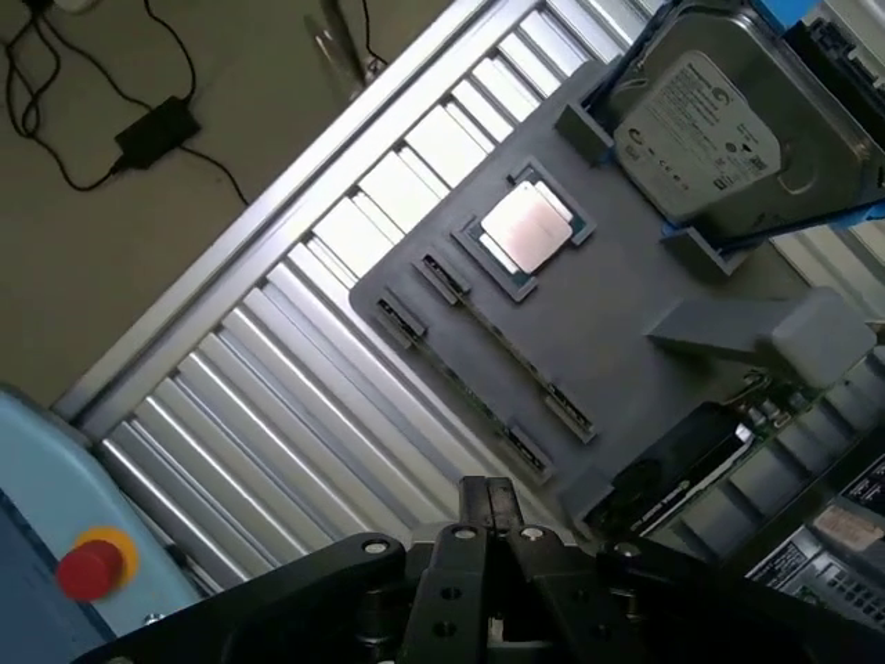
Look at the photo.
need width of the processor chip seen at <524, 227>
4.9 centimeters.
depth of the power adapter seen at <154, 130>
117.9 centimeters.
Tell me how far it is between the processor chip seen at <524, 227> and the red push button seen at <89, 567>.
29.9 centimeters.
